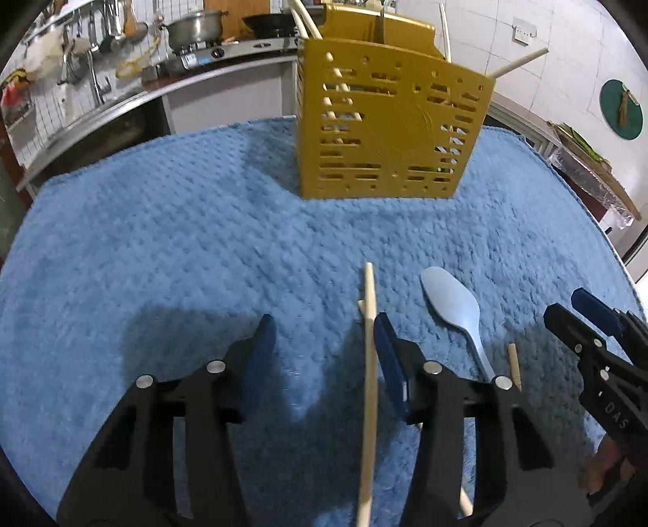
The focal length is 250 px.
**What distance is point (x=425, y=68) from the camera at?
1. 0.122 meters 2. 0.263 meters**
1

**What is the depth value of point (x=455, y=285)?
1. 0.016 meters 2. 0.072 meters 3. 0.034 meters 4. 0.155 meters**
4

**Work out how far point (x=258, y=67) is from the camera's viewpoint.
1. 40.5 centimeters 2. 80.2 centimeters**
2

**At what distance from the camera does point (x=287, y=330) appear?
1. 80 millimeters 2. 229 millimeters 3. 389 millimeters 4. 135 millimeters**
4

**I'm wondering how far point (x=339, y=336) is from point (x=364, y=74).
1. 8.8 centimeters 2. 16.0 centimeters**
2

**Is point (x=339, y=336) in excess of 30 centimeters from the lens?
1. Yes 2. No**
2

